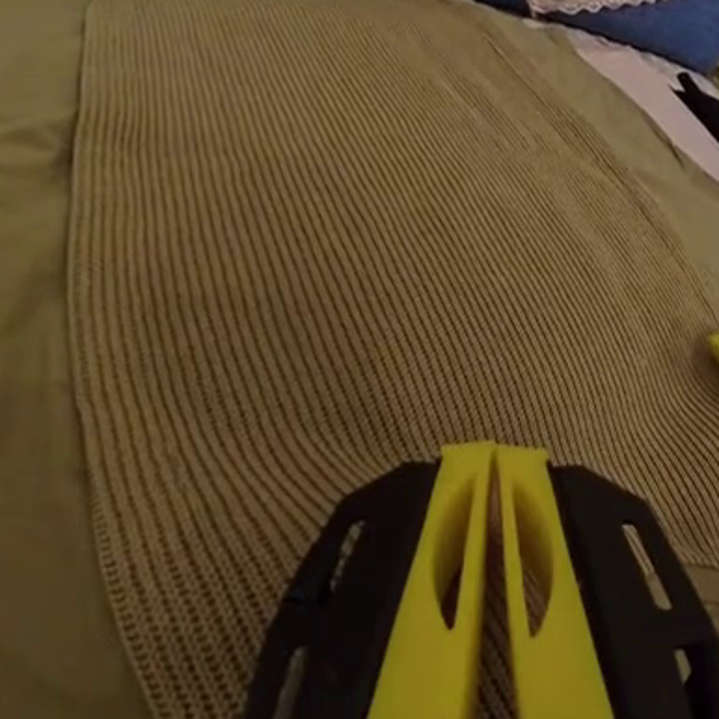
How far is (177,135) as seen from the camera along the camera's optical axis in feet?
1.432

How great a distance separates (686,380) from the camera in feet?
1.419

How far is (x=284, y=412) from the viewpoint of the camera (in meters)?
0.302

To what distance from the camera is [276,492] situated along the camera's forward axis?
0.837 ft

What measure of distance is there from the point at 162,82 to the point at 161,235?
22.1 cm

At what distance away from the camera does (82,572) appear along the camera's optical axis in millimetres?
209

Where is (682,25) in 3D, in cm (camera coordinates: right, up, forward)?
(77.3, 93.8, 108.7)

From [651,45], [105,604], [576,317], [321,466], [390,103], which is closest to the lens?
[105,604]

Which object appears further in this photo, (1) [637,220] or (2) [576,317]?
(1) [637,220]

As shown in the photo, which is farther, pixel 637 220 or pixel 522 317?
pixel 637 220

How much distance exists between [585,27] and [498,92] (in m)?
0.619

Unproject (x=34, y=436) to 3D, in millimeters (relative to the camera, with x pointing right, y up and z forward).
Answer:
(-170, -32, 250)

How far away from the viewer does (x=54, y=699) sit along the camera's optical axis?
177 mm

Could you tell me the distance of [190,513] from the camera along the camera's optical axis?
0.233 meters

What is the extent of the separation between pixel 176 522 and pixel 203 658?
6.4cm

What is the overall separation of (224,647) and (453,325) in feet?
0.884

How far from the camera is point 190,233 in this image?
371 mm

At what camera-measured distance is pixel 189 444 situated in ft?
0.882

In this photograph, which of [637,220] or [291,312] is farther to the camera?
[637,220]

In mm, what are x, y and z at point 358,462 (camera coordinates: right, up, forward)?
(-1, -57, 292)

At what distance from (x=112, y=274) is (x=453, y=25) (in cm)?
71.6

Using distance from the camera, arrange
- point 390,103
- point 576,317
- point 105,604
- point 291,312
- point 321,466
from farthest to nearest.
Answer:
point 390,103 → point 576,317 → point 291,312 → point 321,466 → point 105,604

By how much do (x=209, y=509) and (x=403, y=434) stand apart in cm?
12.9
